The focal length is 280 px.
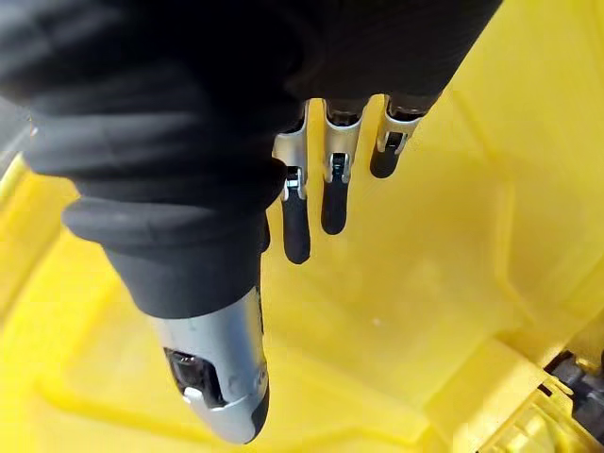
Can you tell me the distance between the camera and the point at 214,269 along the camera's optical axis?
0.058 m

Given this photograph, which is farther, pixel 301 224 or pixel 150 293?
pixel 301 224

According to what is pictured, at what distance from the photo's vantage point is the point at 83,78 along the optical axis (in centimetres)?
4.0

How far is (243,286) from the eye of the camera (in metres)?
0.064

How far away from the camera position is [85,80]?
40mm

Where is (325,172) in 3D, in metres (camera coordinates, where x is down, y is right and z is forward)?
(-0.032, 0.015, 0.141)

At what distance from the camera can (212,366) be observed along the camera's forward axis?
6.9cm

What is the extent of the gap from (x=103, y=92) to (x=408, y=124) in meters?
0.111

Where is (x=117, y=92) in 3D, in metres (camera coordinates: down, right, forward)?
(-0.021, -0.026, 0.042)

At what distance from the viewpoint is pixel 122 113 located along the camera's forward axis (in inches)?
1.73

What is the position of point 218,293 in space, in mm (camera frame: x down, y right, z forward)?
(12, -16, 61)

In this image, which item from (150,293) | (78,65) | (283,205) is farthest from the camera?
(283,205)

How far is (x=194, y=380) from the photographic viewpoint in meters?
0.070

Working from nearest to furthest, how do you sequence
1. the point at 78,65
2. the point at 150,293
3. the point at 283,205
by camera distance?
the point at 78,65, the point at 150,293, the point at 283,205

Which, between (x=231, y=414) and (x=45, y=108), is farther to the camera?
(x=231, y=414)

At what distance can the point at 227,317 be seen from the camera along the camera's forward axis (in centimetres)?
6.4

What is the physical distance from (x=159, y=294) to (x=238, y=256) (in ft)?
0.061

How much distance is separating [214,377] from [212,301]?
2.3 centimetres

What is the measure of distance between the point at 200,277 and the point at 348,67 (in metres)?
0.056

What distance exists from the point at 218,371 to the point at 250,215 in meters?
0.040

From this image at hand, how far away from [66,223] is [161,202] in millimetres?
20

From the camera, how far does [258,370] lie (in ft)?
0.248

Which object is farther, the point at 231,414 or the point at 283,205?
the point at 283,205
